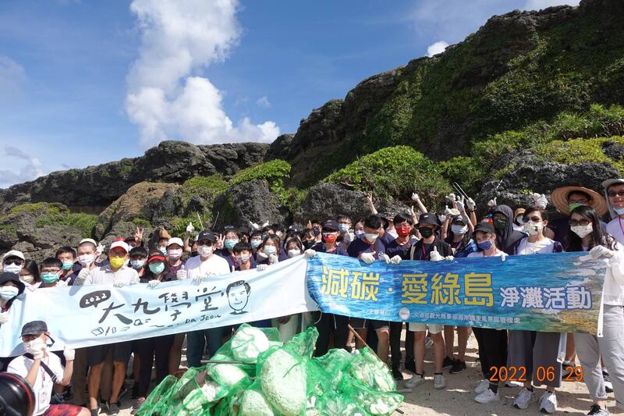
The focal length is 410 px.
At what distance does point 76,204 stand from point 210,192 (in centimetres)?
2599

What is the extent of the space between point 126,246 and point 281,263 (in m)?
2.18

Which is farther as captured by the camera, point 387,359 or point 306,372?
point 387,359

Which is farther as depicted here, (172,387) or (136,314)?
(136,314)

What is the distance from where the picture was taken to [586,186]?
851 centimetres

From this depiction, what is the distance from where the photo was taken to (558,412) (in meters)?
4.24

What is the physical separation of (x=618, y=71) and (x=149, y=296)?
1611 centimetres

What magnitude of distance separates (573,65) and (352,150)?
11.1m

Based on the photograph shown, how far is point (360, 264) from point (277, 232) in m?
4.60

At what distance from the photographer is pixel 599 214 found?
541 cm

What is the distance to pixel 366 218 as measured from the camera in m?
5.46

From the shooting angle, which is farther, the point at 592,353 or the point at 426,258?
the point at 426,258

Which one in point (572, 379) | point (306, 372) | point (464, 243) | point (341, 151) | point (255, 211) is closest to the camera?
point (306, 372)

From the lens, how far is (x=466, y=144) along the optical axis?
1614 centimetres

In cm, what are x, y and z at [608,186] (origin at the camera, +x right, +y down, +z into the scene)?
(342, -24, 470)

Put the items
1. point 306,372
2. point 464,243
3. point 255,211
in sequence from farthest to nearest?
point 255,211 → point 464,243 → point 306,372

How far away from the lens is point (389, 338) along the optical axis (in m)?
5.41

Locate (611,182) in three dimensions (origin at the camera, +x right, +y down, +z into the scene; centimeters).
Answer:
(340, -29, 461)

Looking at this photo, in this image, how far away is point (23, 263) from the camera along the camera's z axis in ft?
16.7

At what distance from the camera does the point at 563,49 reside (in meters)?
15.4

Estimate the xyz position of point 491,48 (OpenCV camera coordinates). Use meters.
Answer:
(7.48, -6.62, 16.91)

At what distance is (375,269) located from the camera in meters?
5.23

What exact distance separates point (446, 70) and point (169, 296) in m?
17.6
